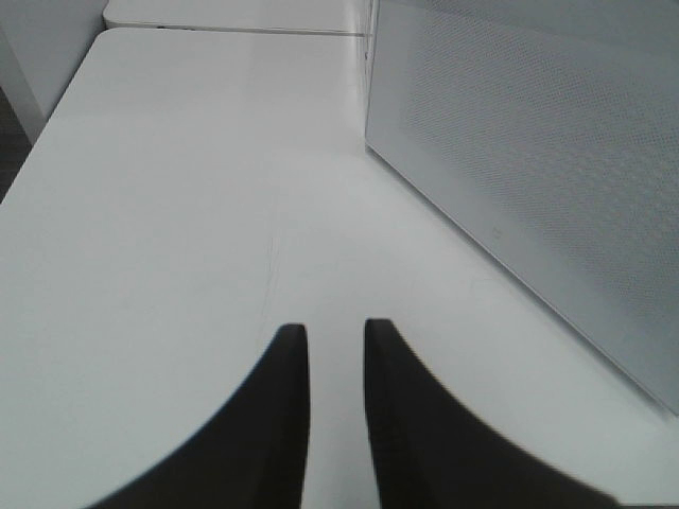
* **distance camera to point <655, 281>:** 0.32 metres
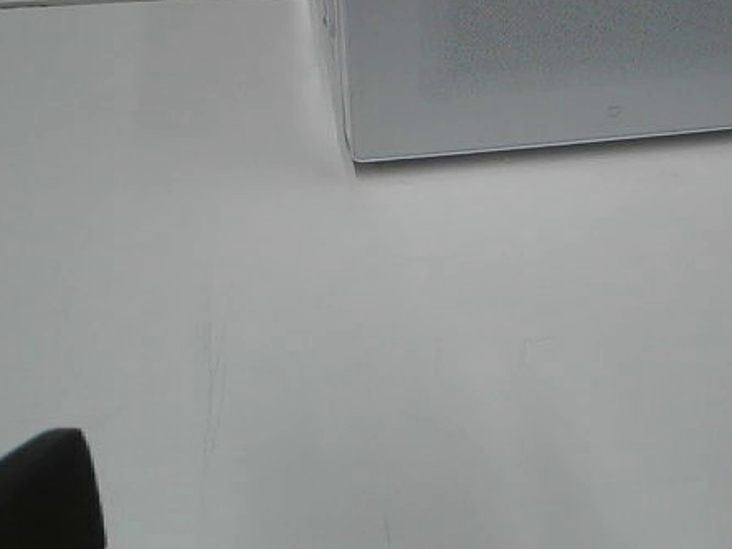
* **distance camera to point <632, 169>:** 0.54 metres
